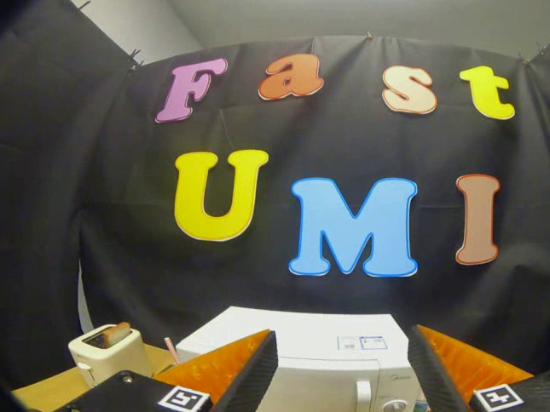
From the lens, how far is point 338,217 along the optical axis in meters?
0.704

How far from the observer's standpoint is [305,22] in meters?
1.717

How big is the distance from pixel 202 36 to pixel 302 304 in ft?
8.167

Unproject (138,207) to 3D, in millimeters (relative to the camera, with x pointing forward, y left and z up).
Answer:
(861, 463, 2)

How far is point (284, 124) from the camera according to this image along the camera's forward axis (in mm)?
807

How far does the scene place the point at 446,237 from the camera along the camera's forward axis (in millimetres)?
626

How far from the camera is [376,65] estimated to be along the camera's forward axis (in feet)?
2.563

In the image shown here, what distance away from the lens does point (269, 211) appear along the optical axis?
758 millimetres

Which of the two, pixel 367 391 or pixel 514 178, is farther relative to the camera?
pixel 514 178

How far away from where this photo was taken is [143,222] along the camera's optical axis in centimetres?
84.6

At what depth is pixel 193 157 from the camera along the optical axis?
85.2 cm

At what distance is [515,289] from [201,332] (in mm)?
816

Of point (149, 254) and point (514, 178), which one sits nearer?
point (514, 178)

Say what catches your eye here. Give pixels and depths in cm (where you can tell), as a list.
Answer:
- cream toaster [107,354]
- round dial [394,407]: 29.6 cm

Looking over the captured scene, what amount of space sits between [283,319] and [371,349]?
0.781 feet

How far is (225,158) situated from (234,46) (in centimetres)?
58.6

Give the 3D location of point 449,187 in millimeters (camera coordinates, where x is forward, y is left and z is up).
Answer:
(644, -464, 64)

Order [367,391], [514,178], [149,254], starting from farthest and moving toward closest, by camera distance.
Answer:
1. [149,254]
2. [514,178]
3. [367,391]
